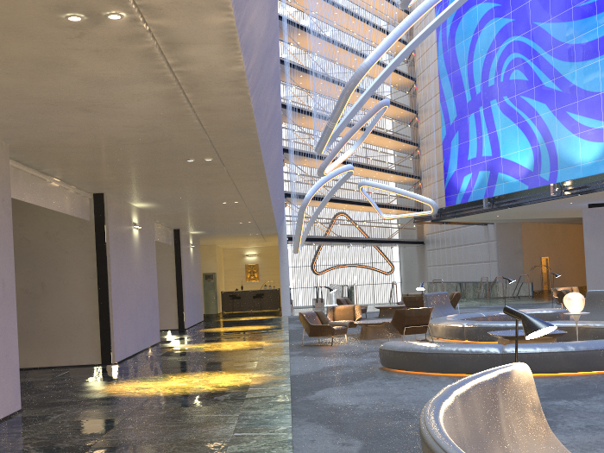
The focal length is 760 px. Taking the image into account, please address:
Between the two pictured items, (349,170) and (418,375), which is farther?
(349,170)

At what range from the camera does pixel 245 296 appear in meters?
38.5

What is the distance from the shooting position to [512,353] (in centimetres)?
1043

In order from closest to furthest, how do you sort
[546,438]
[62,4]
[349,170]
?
[546,438] < [62,4] < [349,170]

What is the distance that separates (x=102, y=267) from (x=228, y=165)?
13.6 ft

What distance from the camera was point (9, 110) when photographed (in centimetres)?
816

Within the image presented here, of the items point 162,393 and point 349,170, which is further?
point 349,170

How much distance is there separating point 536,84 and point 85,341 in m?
25.1

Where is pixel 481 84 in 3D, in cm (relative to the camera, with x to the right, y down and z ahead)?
(882, -691, 3794)

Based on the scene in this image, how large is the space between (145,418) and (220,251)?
107ft

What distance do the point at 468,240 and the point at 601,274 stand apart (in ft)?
59.3

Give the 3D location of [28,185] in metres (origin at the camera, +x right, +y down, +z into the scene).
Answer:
(-4.18, -0.63, 11.71)

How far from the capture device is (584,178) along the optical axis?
93.1ft

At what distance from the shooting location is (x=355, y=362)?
43.2 feet

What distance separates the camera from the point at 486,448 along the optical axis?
3.45 m

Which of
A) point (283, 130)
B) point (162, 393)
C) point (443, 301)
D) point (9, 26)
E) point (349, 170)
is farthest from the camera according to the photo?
point (283, 130)

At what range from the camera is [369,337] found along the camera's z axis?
1783 cm

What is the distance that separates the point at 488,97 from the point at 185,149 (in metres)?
28.8

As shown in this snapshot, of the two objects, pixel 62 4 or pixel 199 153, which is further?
pixel 199 153

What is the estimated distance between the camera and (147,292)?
1918 cm

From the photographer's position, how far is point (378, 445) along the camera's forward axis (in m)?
6.64

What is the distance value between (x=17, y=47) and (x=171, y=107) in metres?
2.44

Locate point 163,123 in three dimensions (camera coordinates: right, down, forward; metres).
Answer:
(-1.66, -1.23, 9.26)
